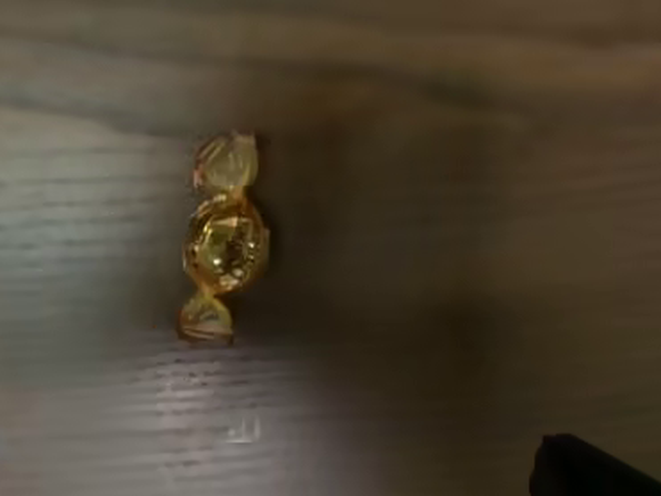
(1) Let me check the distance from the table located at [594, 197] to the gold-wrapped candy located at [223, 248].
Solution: Straight line: 112 millimeters.
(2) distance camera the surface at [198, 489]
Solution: Roughly 172 millimeters from the viewpoint.
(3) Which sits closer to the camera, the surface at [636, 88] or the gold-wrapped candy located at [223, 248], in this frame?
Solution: The gold-wrapped candy located at [223, 248] is closer.
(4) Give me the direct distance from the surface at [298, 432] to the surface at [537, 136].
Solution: The distance is about 113 millimeters.
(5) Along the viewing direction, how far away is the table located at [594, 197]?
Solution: The table located at [594, 197] sits about 183 millimeters away.
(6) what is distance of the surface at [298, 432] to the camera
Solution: 176 millimeters from the camera.
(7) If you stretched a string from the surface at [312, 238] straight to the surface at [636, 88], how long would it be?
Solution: ~105 millimeters
